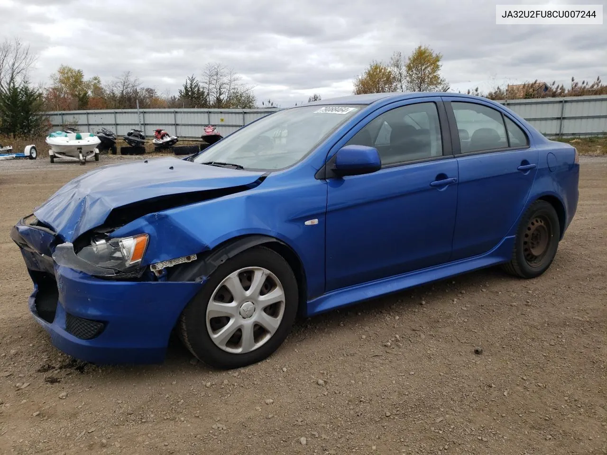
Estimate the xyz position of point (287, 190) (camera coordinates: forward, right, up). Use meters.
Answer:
(2.90, -0.09, 0.22)

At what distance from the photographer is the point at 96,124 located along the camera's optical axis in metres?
31.4

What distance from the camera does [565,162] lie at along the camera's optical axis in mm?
4410

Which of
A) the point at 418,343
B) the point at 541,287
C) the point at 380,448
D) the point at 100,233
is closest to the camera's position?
the point at 380,448

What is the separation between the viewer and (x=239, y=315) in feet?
8.99

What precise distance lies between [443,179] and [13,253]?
450cm

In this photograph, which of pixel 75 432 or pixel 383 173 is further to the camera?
pixel 383 173

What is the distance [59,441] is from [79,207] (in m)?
1.22

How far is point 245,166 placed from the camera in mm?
3348

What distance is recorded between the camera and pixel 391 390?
2625 millimetres

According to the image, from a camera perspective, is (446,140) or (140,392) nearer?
(140,392)

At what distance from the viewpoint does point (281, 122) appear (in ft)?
12.5

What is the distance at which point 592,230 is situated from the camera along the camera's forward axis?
6078 millimetres

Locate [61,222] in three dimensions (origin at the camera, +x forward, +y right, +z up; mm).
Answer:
(2770, -1373, 26)

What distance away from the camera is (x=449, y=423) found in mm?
2338

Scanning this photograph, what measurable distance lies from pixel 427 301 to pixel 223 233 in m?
1.97

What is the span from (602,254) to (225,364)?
4.24m

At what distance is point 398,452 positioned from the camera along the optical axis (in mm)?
2148

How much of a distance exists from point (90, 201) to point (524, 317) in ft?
10.00

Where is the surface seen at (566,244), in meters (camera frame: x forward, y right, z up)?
(5.48, 2.95, -0.19)

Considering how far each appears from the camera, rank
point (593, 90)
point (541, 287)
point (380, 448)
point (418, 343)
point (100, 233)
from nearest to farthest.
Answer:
1. point (380, 448)
2. point (100, 233)
3. point (418, 343)
4. point (541, 287)
5. point (593, 90)

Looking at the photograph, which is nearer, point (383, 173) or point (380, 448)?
point (380, 448)

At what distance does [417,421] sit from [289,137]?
205cm
